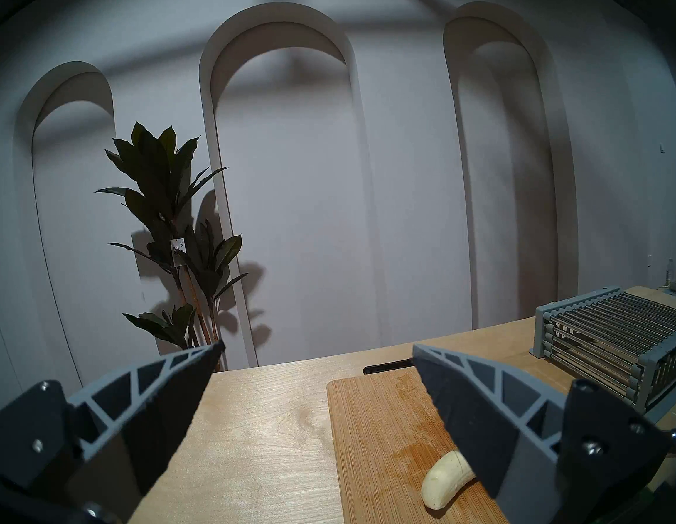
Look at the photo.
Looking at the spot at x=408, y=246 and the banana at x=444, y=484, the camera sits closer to the banana at x=444, y=484.
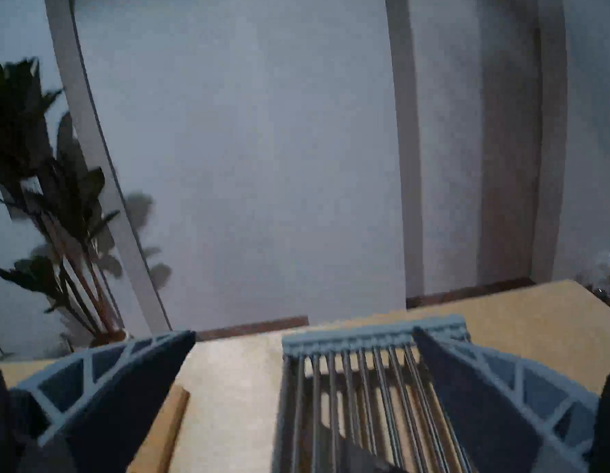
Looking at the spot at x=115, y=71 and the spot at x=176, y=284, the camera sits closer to the spot at x=115, y=71.
